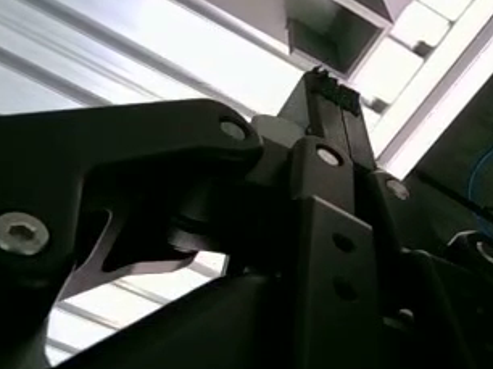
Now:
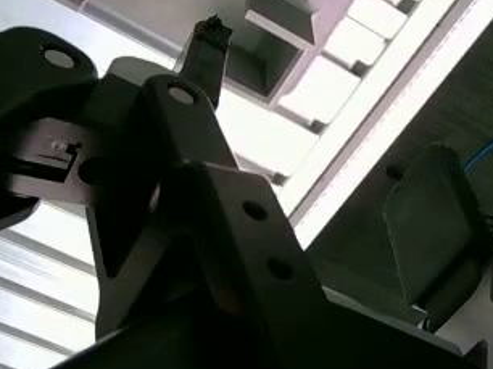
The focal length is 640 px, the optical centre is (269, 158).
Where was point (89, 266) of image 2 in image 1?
hidden
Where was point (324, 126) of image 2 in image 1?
[386, 106]
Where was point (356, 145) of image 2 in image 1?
[417, 125]
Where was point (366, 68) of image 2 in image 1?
[430, 49]
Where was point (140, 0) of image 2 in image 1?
out of view
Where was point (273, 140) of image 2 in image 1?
hidden
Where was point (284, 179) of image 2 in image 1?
hidden
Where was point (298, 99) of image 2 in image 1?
[363, 79]
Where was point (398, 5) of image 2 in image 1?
out of view
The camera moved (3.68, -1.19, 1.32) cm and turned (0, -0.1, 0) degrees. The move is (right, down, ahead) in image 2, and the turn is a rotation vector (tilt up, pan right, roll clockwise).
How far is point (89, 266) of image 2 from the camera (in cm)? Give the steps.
Same point in image 1: hidden, so can't triangulate
Depth by eye ≈ 40.3 cm
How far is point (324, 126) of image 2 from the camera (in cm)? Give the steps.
Same point in image 1: (386, 106)
Lens distortion: small
With the camera's turn undone = (386, 106) rotated by (0, 0.1, 0) degrees = (387, 106)
Shift in x = 387 - 324 = 63 px
Pixels from centre = 387 - 269 = 118 px
Depth = (focal length × move right - pixels from centre × move ahead) / shift = (640 × 3.68 - 118 × 1.32) / 63 = (2355.2 - 155.76) / 63 = 2199.44 / 63 = 34.9 cm
